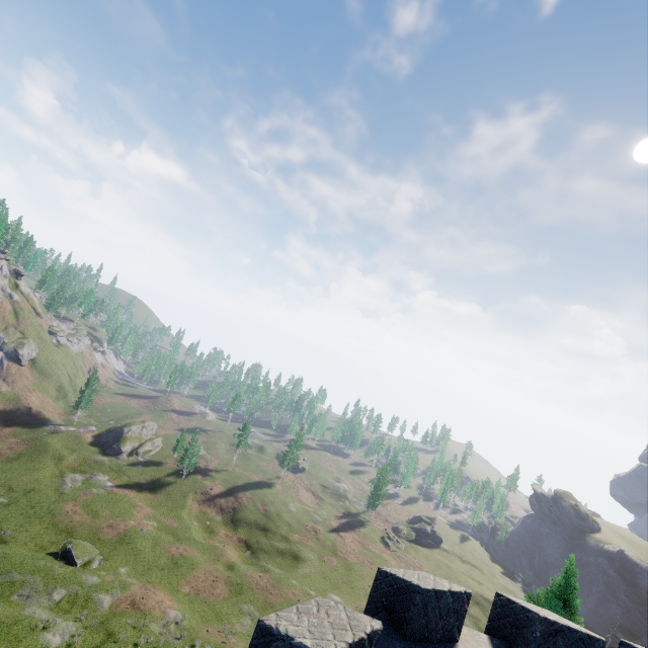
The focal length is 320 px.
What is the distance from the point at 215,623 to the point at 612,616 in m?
81.7

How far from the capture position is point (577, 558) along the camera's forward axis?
7569 cm

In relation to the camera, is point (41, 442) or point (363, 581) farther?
point (41, 442)

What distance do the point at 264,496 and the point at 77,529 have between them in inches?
1420

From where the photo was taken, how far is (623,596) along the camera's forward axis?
219 feet

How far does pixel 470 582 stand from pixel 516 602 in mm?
79888

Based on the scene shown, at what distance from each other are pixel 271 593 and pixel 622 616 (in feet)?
243

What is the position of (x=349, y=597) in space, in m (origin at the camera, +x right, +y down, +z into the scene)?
(3.93, 41.74, 49.38)

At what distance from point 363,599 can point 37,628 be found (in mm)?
42410

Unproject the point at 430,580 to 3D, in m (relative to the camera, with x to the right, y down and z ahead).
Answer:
(2.20, 5.28, 6.66)

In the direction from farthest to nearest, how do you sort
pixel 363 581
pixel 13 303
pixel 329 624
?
pixel 13 303, pixel 363 581, pixel 329 624

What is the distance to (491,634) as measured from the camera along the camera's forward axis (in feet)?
24.2

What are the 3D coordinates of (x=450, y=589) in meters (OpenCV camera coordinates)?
(2.44, 5.15, 6.27)

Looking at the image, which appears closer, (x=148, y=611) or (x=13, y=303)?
(x=148, y=611)

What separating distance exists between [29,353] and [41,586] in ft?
206

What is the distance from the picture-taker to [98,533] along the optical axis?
4466 cm

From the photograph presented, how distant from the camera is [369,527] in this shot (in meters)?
75.9

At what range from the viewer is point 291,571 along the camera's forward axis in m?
50.9

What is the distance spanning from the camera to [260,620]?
15.6ft

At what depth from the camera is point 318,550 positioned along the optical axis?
5994 cm

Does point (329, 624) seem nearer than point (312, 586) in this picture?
Yes

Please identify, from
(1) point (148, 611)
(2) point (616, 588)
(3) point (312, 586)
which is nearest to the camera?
(1) point (148, 611)

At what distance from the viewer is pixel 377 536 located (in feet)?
241
